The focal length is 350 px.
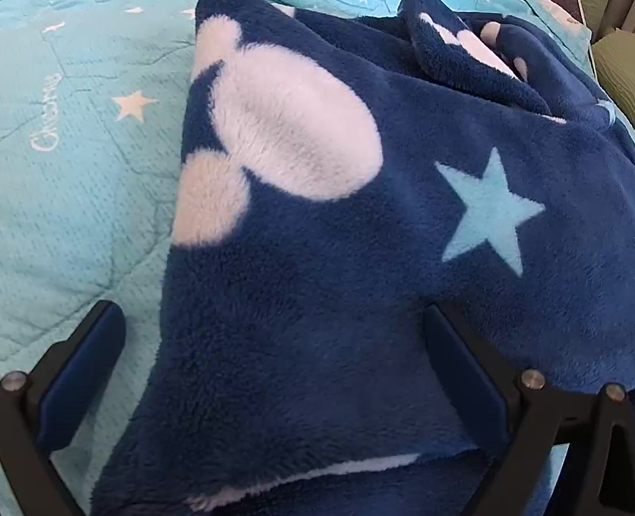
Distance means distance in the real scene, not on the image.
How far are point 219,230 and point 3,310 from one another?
0.08 meters

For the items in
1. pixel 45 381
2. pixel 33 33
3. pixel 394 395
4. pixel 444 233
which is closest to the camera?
pixel 45 381

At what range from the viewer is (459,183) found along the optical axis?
12.1 cm

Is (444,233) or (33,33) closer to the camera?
(444,233)

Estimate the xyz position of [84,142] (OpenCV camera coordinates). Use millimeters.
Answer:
(-97, -46, 119)

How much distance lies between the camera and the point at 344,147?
108mm

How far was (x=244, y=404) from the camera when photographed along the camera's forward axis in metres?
0.08

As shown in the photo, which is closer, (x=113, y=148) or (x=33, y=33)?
(x=113, y=148)

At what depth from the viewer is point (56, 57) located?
147 mm

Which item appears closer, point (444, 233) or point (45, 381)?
point (45, 381)

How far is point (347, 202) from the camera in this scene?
106 millimetres

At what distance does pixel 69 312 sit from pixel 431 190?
125mm

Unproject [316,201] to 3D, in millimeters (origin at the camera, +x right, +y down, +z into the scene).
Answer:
(0, -17, 103)

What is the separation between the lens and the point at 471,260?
11.3cm

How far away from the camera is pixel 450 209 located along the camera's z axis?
0.383 feet

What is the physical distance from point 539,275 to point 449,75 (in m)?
0.10

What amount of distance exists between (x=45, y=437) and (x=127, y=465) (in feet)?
0.07

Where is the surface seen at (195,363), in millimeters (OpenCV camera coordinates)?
(-29, 26, 80)

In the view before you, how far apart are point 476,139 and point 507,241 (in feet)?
0.14

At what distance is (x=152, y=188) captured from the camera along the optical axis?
114mm

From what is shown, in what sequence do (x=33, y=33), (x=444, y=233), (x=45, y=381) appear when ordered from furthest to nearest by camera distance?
(x=33, y=33) > (x=444, y=233) > (x=45, y=381)

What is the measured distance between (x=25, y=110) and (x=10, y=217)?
73 millimetres

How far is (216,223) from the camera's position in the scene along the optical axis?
0.09 metres
